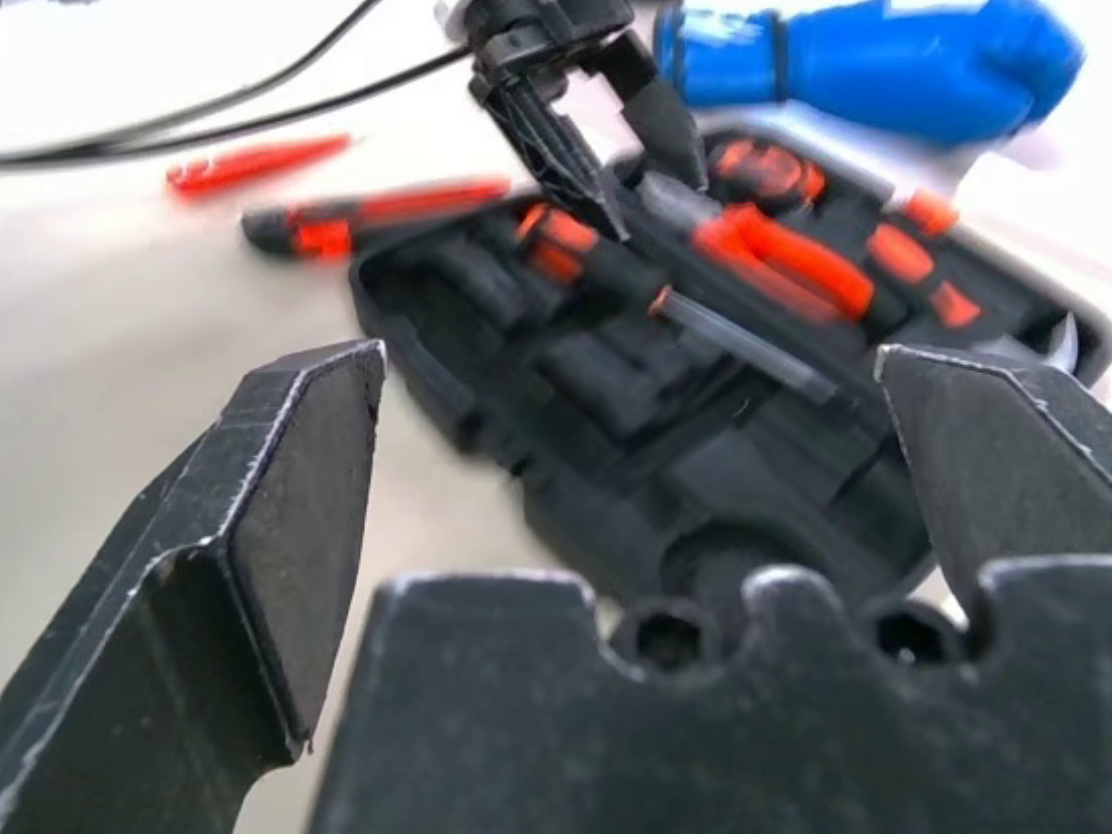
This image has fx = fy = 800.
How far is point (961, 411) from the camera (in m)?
0.082
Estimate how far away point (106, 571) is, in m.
0.057
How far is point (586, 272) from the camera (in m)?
0.335
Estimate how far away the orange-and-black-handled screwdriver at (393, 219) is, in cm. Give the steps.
Actual size ≈ 10.8 cm
Edge pixels: (248, 240), (484, 206)
Apparent size = √((484 − 248)² + (240 − 206)²) = 238 px
Depth = focal length × actual size ÷ apparent size = 800 × 10.8 ÷ 238 = 36.3 cm
